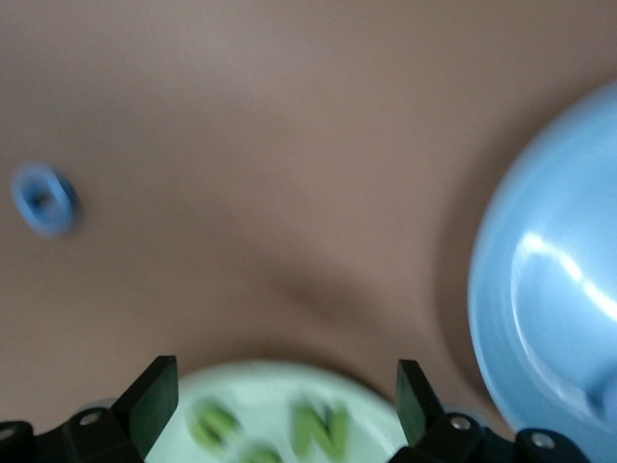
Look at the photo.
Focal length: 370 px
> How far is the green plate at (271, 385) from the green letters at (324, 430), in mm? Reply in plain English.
The straight-line distance between the green plate at (271, 385) and the green letters at (324, 430) is 38mm.
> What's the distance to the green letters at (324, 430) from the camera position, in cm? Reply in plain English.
Looking through the camera, the green letters at (324, 430) is about 19.9cm away.
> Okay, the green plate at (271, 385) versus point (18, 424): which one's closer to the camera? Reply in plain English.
Between the green plate at (271, 385) and point (18, 424), the lens is nearest to point (18, 424).
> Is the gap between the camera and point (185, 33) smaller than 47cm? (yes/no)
Yes
